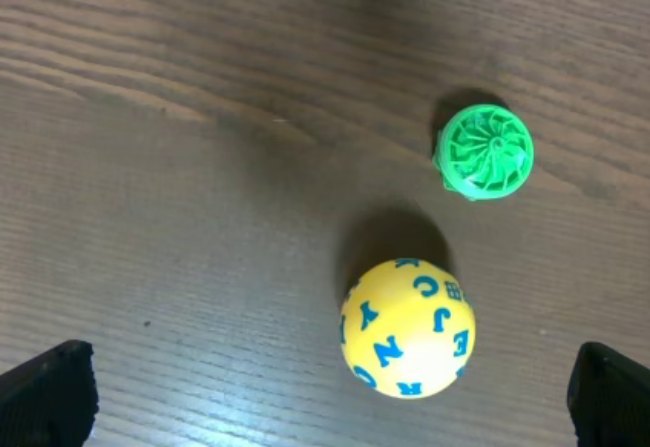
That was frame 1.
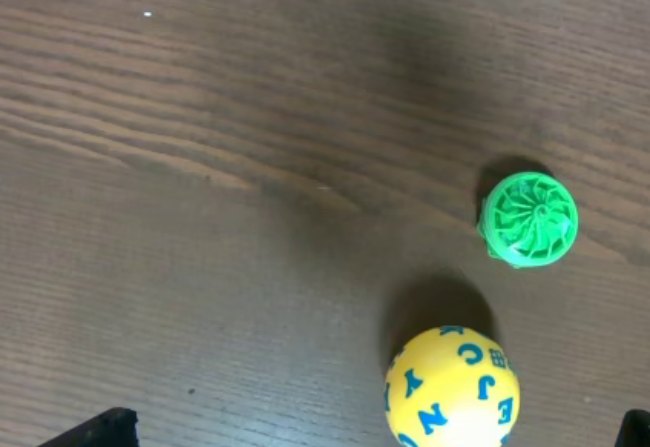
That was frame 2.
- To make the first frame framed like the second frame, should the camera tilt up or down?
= up
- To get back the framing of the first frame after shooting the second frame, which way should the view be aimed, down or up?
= down
